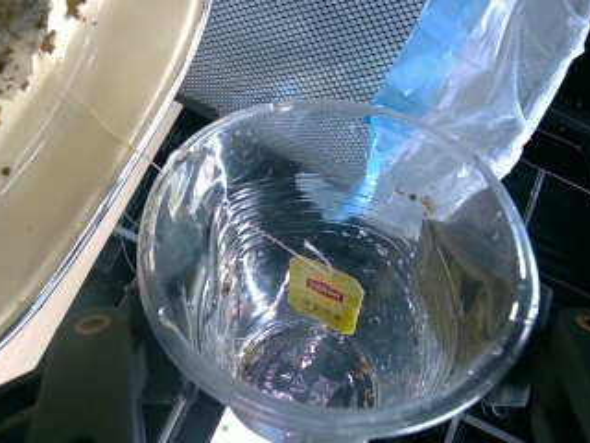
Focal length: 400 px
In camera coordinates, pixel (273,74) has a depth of 10 inches.
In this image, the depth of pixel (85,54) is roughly 5 inches.
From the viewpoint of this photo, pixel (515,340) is 3 inches away.
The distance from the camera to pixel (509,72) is 8 inches.
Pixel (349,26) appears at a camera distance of 9 inches.
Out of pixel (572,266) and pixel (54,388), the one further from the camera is pixel (572,266).
